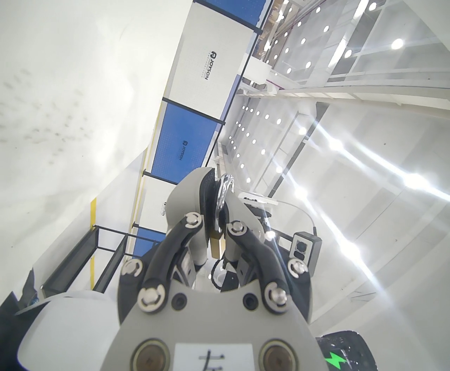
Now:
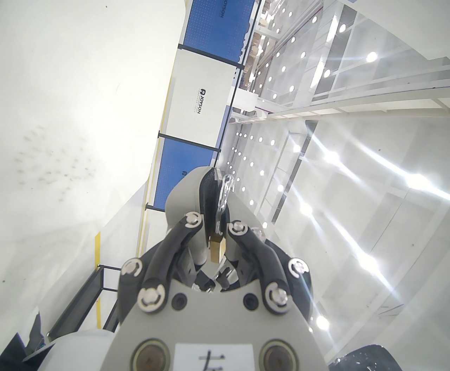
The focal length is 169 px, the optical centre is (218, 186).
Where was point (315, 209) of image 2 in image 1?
[310, 194]
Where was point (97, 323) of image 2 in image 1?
[90, 277]
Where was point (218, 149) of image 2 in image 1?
[222, 122]
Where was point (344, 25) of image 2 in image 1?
[374, 3]
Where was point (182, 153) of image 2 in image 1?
[184, 121]
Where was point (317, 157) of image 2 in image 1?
[321, 143]
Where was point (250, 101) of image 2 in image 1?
[262, 73]
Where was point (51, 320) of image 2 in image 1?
[45, 274]
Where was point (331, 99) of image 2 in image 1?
[347, 83]
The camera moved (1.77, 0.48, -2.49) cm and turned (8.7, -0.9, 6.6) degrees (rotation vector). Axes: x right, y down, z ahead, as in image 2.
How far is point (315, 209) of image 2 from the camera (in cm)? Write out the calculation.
Same point in image 1: (310, 194)
Lens distortion: small
Without the rotation = (310, 194) rotated by (-8.7, 0.9, -6.6) degrees = (317, 209)
Shift in x = 317 - 315 = 2 px, too small to triangulate
Depth by eye: about 812.9 cm
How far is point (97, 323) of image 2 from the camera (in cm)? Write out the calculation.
Same point in image 1: (90, 277)
Lens distortion: too large to triangulate
Depth by eye: about 227.5 cm
